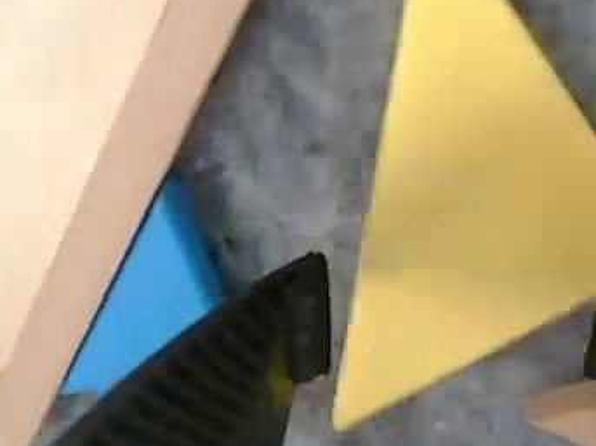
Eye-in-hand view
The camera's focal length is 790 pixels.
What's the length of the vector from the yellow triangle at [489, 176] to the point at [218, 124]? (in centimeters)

about 4.6 cm

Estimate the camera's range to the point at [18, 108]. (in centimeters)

about 13.1 cm

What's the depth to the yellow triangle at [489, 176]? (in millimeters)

about 127 mm

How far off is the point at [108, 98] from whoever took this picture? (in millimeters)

about 128 mm

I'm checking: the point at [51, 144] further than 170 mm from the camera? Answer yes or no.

no

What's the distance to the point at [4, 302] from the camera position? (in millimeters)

about 152 mm

